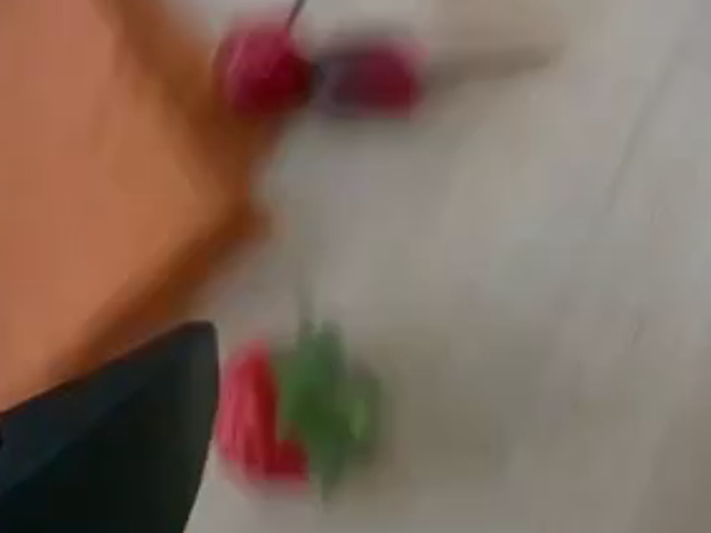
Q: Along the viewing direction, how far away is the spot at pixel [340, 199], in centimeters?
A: About 19.8 cm
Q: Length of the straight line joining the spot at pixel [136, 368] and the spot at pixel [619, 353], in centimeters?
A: About 11.5 cm
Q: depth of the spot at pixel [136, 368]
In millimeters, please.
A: About 92 mm
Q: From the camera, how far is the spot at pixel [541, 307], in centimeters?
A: About 18.0 cm
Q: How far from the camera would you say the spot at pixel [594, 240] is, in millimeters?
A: About 177 mm
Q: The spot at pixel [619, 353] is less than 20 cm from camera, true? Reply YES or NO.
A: YES
